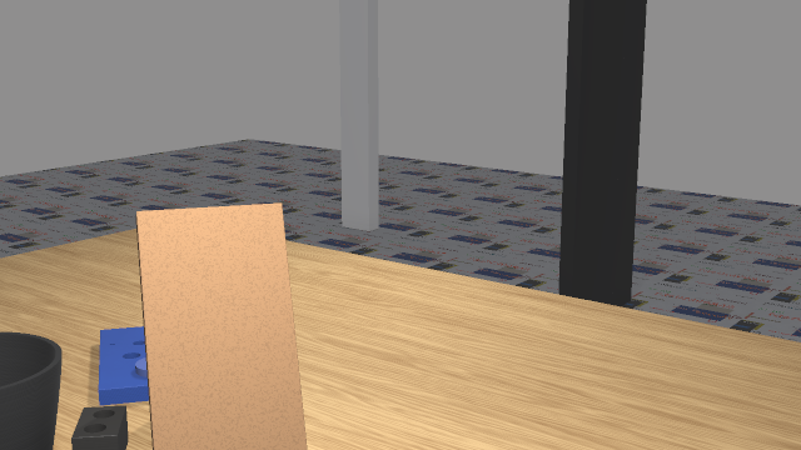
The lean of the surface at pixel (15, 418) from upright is 9 deg.
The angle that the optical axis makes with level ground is 13 deg.
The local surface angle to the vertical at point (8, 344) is 7 deg.
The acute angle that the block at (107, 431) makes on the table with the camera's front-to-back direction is 8 deg.
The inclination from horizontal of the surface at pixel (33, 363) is 82 deg.
